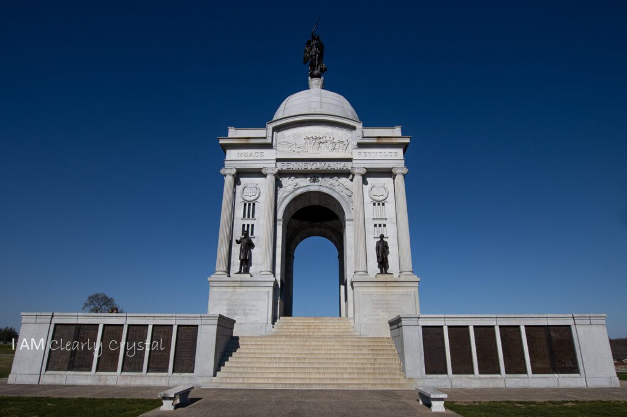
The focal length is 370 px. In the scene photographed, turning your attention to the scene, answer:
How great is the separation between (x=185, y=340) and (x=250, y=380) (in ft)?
10.0

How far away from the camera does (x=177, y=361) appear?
14.6m

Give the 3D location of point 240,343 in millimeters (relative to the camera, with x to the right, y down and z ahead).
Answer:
(-3517, 6519, 17812)

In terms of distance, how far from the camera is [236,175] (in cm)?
2612

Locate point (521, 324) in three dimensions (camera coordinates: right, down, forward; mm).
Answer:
(8318, 4667, 14828)

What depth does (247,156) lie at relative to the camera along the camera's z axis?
2655 cm

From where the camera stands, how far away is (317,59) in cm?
3550

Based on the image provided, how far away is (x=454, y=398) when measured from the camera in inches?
448

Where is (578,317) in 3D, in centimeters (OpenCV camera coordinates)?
(1073, 443, 1502)

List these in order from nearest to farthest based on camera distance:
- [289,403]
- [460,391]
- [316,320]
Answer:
1. [289,403]
2. [460,391]
3. [316,320]

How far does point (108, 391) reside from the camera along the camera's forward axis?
12.7 m

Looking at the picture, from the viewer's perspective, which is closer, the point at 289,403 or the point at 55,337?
the point at 289,403

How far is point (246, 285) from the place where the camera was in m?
22.5

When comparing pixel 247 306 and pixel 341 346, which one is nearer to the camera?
pixel 341 346

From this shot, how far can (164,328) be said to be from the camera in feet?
49.4

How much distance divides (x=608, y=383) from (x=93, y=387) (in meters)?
19.2

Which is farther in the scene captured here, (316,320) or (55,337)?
(316,320)

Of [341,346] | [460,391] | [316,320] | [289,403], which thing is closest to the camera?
[289,403]

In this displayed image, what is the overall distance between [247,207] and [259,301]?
686 centimetres

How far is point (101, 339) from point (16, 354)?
3123 mm

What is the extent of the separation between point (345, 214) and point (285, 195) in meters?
4.48

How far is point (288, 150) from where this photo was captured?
26.8 meters

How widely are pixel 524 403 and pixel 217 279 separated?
55.6 ft
